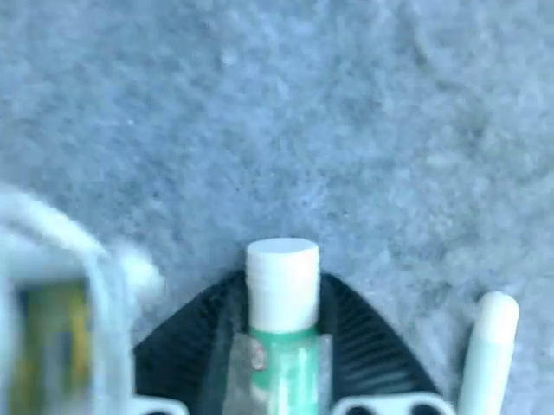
Would shoving the white cap at column 499, row 316 leftward bring it closer to the middle of the picture?
Yes
Suppose a light puff of air blows the green glue stick at column 281, row 264 slightly toward the camera's left. Do the green glue stick at column 281, row 264 and the white cap at column 499, row 316 end up further apart or closer together?
Further apart
